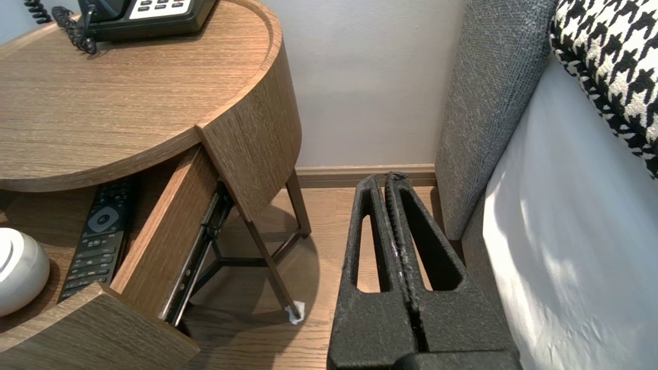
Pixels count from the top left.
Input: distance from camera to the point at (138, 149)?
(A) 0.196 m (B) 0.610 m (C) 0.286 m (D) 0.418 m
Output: C
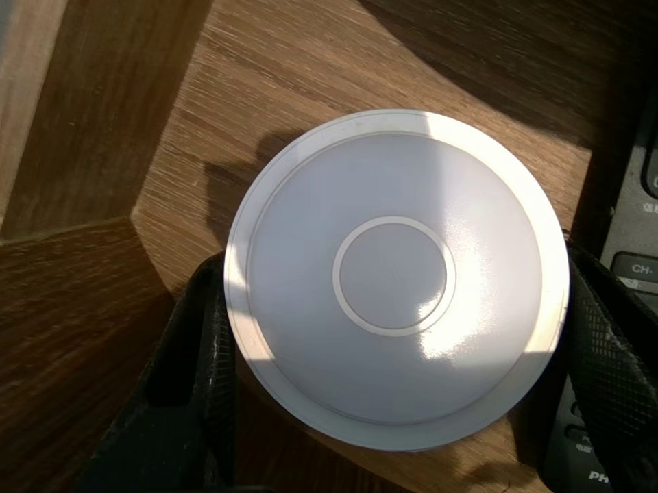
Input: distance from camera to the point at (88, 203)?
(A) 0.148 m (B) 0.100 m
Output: A
